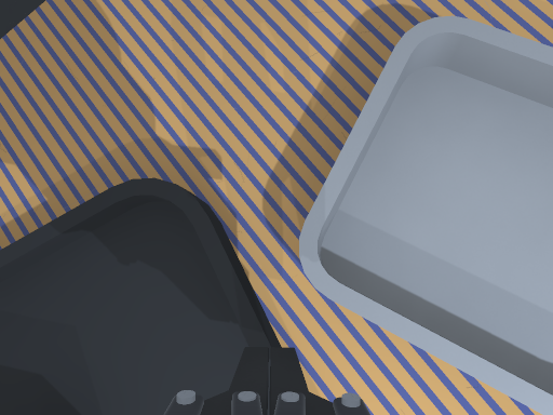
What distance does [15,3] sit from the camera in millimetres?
1296

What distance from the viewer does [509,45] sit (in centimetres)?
15.9

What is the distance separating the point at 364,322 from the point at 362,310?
3.1 centimetres

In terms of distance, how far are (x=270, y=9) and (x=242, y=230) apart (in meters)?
0.118

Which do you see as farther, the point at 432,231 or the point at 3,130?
the point at 3,130

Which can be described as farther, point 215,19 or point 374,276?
point 215,19

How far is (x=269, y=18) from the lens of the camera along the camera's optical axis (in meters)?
0.212

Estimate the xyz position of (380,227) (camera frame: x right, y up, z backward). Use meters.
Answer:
(0.047, -0.009, -0.182)

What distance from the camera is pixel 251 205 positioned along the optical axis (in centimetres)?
19.6

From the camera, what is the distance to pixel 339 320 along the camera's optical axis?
18.0cm

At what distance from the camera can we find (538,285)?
0.549ft

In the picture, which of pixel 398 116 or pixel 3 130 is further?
pixel 3 130

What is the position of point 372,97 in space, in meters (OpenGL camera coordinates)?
(0.039, 0.045, -0.165)

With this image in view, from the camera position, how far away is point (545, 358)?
162 millimetres

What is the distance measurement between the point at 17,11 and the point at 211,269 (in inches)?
59.32

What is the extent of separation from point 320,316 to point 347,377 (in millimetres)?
28

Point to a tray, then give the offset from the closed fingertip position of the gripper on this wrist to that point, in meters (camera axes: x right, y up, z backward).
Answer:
(449, 205), offset (0.079, 0.061, -0.033)

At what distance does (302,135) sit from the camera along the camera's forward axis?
0.198 m
